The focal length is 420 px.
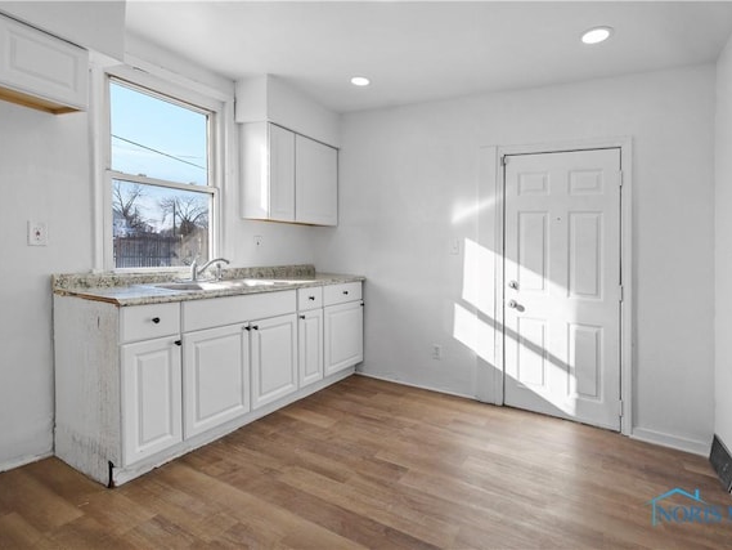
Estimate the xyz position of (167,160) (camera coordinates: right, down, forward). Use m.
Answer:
(-1.37, -0.79, 2.96)

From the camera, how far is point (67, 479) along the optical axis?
2144mm

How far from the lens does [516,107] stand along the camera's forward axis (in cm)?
313

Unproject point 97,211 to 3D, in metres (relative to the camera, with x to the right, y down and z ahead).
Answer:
(-1.57, -0.37, 2.52)

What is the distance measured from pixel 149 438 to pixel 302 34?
2.35 metres

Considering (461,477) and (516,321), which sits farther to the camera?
(516,321)

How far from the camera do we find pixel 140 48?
2622mm

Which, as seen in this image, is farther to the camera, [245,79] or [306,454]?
[245,79]

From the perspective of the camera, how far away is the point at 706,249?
2532mm

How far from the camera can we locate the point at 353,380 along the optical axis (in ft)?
12.3

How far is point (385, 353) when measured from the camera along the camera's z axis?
3772mm

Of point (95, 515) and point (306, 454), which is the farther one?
point (306, 454)

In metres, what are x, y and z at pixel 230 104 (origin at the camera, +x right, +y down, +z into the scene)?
(-1.02, -1.29, 3.24)

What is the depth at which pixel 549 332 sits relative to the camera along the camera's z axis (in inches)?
118

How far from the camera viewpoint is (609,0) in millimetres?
2033

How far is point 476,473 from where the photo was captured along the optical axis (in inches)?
87.1

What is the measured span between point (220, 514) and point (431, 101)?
3167 millimetres

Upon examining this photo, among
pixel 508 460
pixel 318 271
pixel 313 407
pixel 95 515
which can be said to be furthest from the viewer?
pixel 318 271

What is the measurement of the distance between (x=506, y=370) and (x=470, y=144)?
5.80 feet

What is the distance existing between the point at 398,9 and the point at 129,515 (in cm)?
272

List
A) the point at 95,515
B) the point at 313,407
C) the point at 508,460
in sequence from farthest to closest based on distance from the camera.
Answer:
the point at 313,407 > the point at 508,460 > the point at 95,515

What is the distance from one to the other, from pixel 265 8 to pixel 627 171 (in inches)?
94.5

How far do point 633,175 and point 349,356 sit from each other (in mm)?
2518
